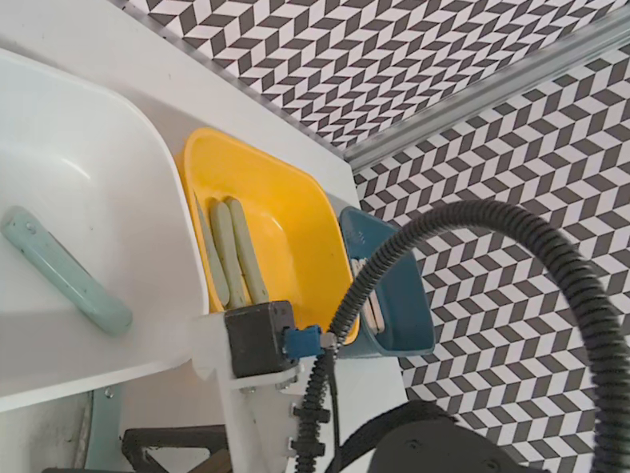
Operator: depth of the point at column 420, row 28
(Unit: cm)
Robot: That's 70.8 cm.
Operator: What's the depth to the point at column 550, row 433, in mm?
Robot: About 801 mm from the camera.
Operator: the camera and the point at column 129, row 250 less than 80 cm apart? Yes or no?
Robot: Yes
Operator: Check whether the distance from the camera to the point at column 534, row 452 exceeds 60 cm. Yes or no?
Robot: Yes
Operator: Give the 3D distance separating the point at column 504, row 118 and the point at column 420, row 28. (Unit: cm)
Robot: Around 23.5 cm.
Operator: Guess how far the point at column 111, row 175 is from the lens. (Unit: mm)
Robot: Its depth is about 373 mm.
